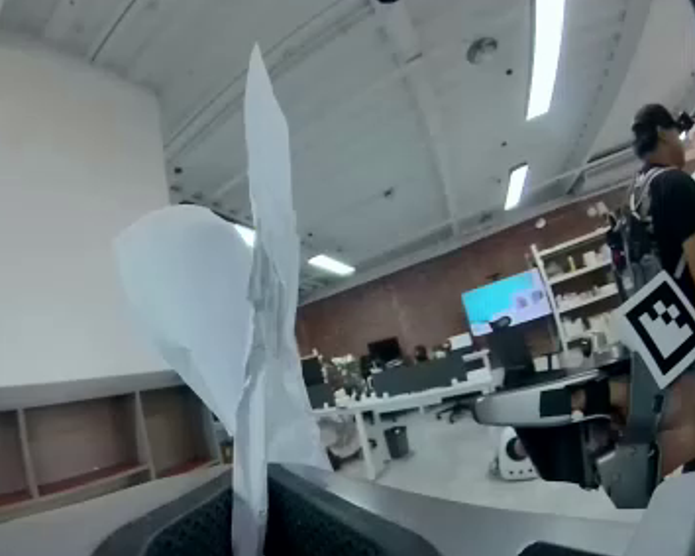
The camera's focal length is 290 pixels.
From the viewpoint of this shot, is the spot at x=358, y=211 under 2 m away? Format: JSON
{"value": false}
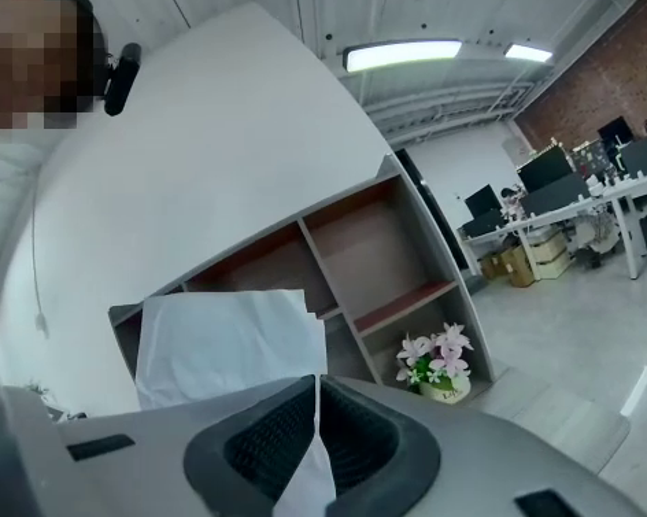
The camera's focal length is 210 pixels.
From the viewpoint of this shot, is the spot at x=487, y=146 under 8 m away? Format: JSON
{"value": true}
